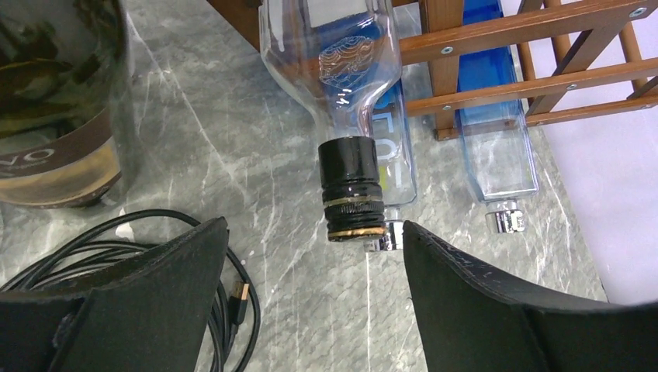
Which direction should the black cap at column 352, row 198 be pushed, away from the camera or toward the camera, so it ends up the same distance from the lens as the wine bottle at column 67, row 125?
(A) away from the camera (B) toward the camera
(B)
Is `depth(the black cap at column 352, row 198) - depth(the wine bottle at column 67, row 125)` positive or negative?
(A) positive (B) negative
(A)
After turning the image a quarter turn clockwise, would the black cap at column 352, row 198 sit above or below the wine bottle at column 67, row 125?
(A) below (B) above
(A)
If the gripper drifted off the wine bottle at column 67, row 125 and ended up over the black cap at column 352, row 198, which way did it drift, right or left?
(A) right (B) left
(A)
